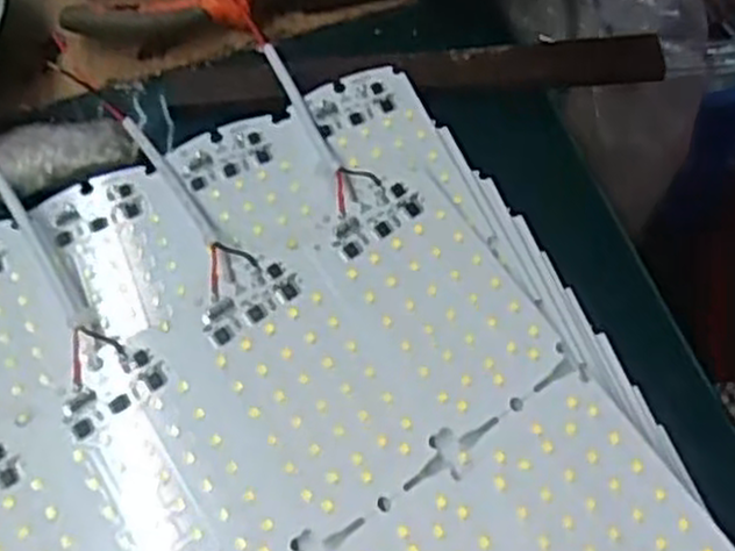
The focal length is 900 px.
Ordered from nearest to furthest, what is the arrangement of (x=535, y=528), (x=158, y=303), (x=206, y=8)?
(x=535, y=528) → (x=158, y=303) → (x=206, y=8)

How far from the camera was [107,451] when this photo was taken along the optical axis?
285 mm

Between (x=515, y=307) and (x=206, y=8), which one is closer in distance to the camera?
(x=515, y=307)

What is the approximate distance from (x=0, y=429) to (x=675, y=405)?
0.721 ft

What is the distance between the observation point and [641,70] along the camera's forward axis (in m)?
0.383

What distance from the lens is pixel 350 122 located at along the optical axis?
33.5 cm

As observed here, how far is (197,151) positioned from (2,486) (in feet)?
0.418

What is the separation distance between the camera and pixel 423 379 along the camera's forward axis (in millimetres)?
288

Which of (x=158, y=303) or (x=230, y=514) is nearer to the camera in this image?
(x=230, y=514)

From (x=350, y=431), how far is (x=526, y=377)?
2.25 inches

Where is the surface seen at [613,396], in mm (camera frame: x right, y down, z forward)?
(79, 38, 291)

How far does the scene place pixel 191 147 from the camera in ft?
1.093

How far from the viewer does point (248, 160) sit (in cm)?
33.0

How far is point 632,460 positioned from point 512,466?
0.036 meters

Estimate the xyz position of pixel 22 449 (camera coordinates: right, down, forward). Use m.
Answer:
(-0.105, 0.052, 0.288)

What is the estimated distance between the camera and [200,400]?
0.289 meters

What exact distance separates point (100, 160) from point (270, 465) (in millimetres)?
155

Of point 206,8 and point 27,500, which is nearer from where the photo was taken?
point 27,500

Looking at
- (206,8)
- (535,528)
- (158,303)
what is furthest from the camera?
(206,8)

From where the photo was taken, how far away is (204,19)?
15.96 inches

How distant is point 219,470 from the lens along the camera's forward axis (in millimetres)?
282

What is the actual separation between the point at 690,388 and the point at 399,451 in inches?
4.28

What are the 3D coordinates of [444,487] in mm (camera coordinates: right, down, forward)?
(23, 63, 277)
